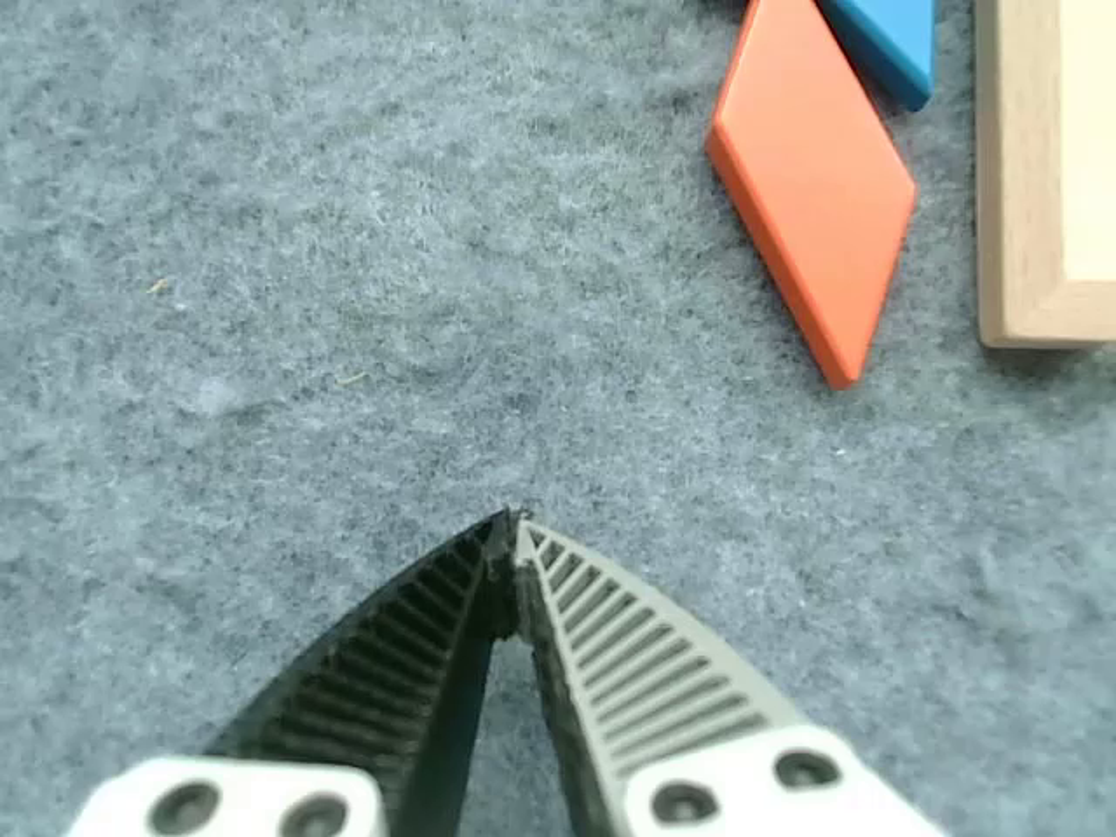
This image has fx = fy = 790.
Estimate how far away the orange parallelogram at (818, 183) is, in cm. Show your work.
Physical span ≈ 2.6 cm
Endpoints: (745, 222), (892, 145)
Span in pixels = √((892 − 745)² + (222 − 145)²) = 166 px
Depth = focal length × physical span / span in pixels = 790 × 2.6 / 166 = 12.4 cm
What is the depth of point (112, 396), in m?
0.142
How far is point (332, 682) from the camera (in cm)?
9.0
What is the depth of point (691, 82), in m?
0.139
